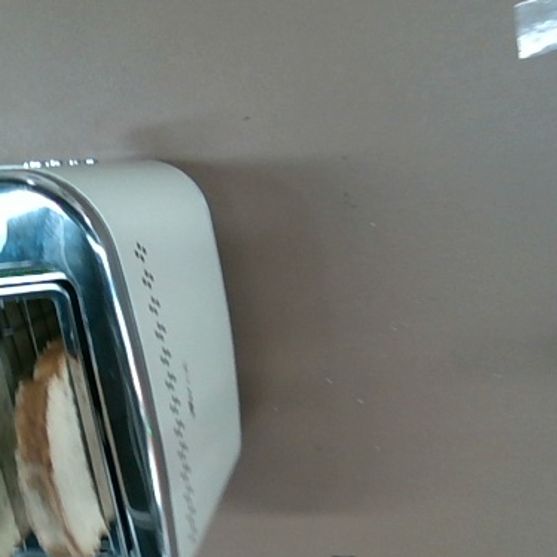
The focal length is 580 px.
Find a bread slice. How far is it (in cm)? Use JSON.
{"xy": [60, 498], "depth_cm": 25.7}
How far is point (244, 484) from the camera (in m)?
0.48
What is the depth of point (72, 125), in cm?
40.9
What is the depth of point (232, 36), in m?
0.36
